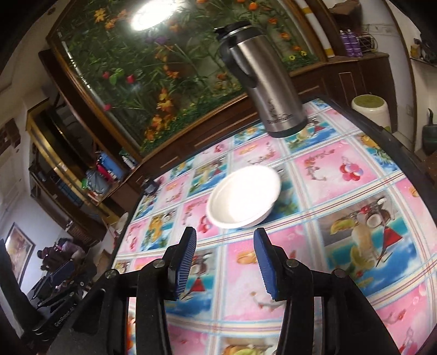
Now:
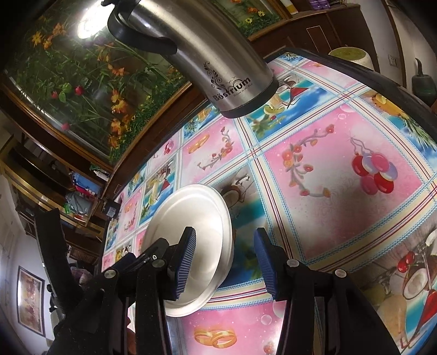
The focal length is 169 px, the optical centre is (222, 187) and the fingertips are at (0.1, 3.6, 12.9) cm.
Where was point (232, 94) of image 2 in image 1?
[279, 122]
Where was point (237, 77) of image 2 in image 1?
[285, 112]
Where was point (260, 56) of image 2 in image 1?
[299, 97]
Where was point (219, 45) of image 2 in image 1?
[278, 88]
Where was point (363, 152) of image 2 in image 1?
[346, 163]
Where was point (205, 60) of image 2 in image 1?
[269, 97]
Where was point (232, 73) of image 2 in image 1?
[282, 109]
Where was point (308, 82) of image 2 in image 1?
[327, 123]
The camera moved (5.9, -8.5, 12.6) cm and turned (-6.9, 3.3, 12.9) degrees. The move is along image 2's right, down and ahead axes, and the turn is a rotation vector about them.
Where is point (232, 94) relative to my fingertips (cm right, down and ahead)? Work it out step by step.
Same point in image 1: (279, 122)
Lens distortion: too large to triangulate
Depth by eye: about 22.6 cm
Right of the camera: about 1.5 cm
Down from the camera: about -14.0 cm
From the fingertips = (right, down, depth) - fingertips = (1.5, -14.0, 22.6) - (0.1, 3.6, 12.9) = (1.4, -17.6, 9.7) cm
Between the fingers? no
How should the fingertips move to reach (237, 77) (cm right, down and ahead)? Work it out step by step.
Same point in image 1: (285, 112)
Lens distortion: too large to triangulate
Depth by eye: about 20.4 cm
Right of the camera: about 2.1 cm
Down from the camera: about -15.9 cm
From the fingertips = (right, down, depth) - fingertips = (2.1, -15.9, 20.4) - (0.1, 3.6, 12.9) = (2.0, -19.5, 7.5) cm
Between the fingers? no
